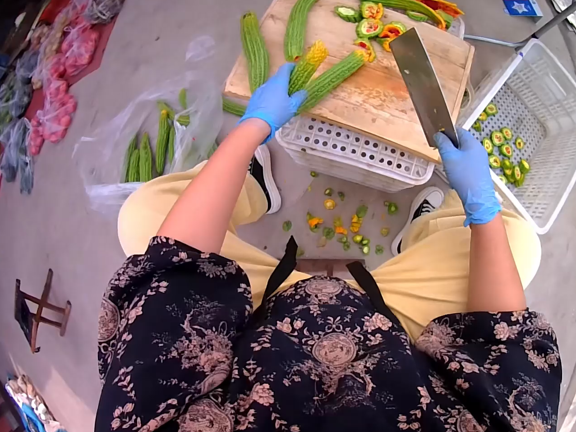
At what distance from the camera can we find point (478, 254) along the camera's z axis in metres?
0.297

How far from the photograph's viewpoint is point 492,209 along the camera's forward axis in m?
0.272

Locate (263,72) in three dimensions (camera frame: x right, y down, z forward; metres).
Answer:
(-0.065, -0.299, 0.527)

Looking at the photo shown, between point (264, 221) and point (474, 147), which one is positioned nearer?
point (474, 147)

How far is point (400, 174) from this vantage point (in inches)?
21.65

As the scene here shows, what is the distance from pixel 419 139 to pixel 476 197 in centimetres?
26.3

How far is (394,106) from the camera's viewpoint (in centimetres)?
51.3

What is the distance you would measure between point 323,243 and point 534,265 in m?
0.652

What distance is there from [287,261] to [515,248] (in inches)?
16.32

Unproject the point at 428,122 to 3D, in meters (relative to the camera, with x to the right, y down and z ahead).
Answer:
(0.202, -0.148, 0.364)

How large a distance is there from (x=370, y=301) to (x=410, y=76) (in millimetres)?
349

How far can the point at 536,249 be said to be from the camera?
12.55 inches

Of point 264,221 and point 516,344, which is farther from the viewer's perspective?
point 264,221

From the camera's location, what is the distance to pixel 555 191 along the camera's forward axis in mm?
507

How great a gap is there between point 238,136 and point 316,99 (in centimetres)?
24.4

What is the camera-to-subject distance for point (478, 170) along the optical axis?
0.928ft

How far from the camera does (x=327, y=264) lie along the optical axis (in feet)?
2.849

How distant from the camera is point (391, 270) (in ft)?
1.558

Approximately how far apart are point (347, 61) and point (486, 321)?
1.725ft

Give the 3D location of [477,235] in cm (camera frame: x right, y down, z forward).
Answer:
(24.4, 2.0, 30.1)
